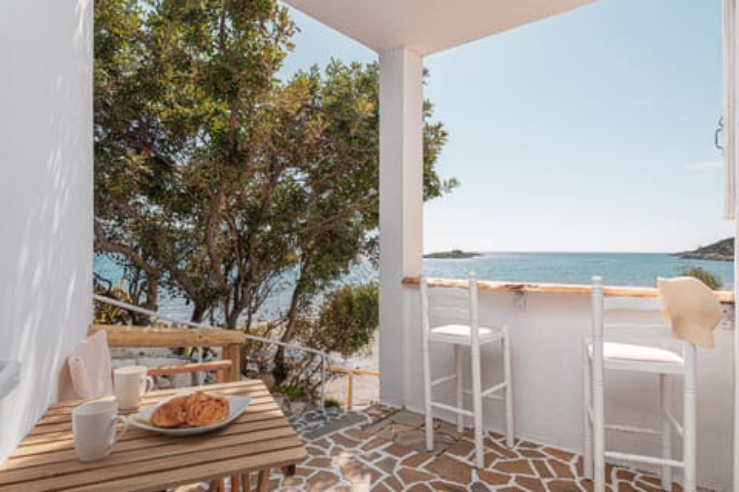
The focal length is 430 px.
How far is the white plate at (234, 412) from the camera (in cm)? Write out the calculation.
Endpoints: (129, 416), (240, 416)
Physical size ~ 28.2 cm
Size in pixels = 240 - 129 = 111 px
Distance from the camera = focal length * physical size / size in pixels = 430 * 28.2 / 111 = 109.2 cm
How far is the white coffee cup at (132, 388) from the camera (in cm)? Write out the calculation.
Endpoints: (132, 365), (132, 410)
Physical size ~ 12.8 cm
Size in pixels = 410 - 365 = 45 px
Distance from the camera = focal length * physical size / size in pixels = 430 * 12.8 / 45 = 122.3 cm
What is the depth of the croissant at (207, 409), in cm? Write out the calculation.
Endpoints: (184, 409), (229, 409)
Physical size ~ 11.2 cm
Size in pixels = 229 - 184 = 45 px
Distance from the camera = focal length * physical size / size in pixels = 430 * 11.2 / 45 = 107.0 cm
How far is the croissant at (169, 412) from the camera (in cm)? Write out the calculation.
Endpoints: (150, 417), (184, 417)
Physical size ~ 8.3 cm
Size in pixels = 184 - 150 = 34 px
Distance from the camera = focal length * physical size / size in pixels = 430 * 8.3 / 34 = 105.0 cm
